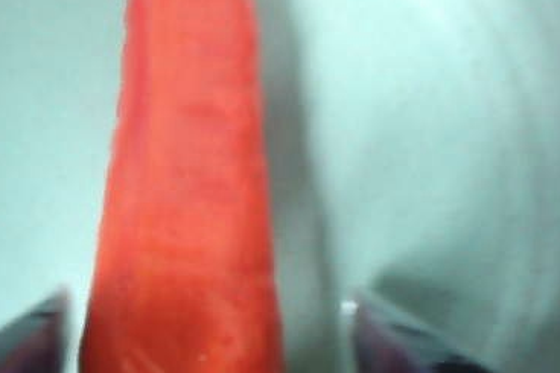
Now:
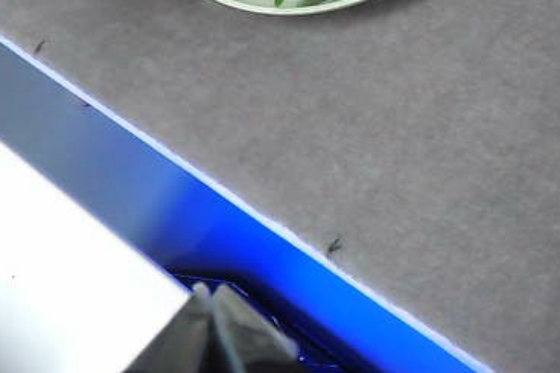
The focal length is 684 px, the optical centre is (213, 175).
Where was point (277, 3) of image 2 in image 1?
out of view
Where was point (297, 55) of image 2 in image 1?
out of view
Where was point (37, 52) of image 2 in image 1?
out of view
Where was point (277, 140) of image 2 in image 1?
out of view
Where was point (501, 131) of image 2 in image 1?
out of view
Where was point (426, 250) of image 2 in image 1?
out of view
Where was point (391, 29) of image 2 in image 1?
out of view
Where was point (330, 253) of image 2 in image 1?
out of view
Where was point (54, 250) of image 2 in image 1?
out of view
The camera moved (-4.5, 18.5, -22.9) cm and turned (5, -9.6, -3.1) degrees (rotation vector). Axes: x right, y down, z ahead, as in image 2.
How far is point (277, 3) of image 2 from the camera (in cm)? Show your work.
In image 1: out of view, so can't triangulate
Depth: about 34.9 cm
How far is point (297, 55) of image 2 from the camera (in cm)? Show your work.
In image 1: out of view, so can't triangulate
Depth: about 36.0 cm
